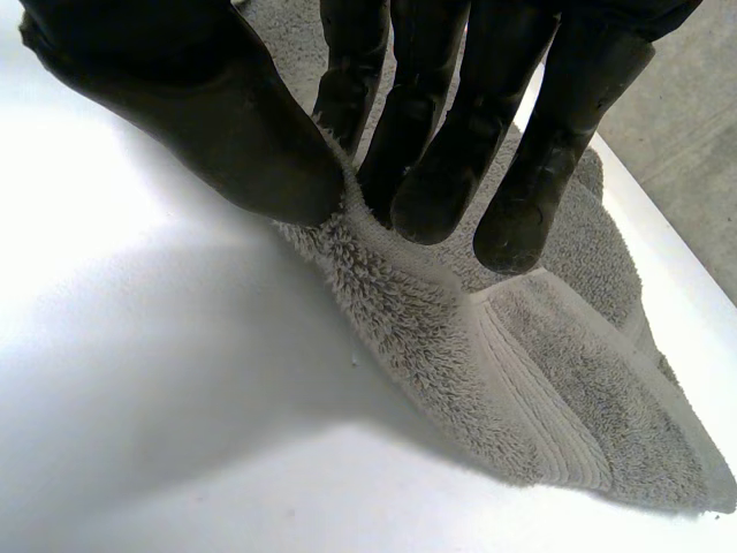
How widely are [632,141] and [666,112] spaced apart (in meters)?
0.05

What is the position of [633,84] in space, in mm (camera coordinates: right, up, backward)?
(390, 273, -651)

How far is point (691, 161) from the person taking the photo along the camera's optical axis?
0.61 metres

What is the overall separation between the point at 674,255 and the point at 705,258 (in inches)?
3.12

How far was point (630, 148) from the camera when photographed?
2.169 feet

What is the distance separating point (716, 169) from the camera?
0.59 meters

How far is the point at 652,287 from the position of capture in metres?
0.47

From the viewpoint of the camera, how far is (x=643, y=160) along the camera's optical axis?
0.65 m

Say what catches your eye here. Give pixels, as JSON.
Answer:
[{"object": "towel", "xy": [553, 380]}]

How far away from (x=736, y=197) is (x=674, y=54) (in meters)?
0.21

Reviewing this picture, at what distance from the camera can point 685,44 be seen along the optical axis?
60.3 cm

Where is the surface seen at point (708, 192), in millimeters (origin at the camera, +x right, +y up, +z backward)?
(456, 106, -594)

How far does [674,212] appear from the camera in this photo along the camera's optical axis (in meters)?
0.62

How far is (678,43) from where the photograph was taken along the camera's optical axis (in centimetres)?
60.8
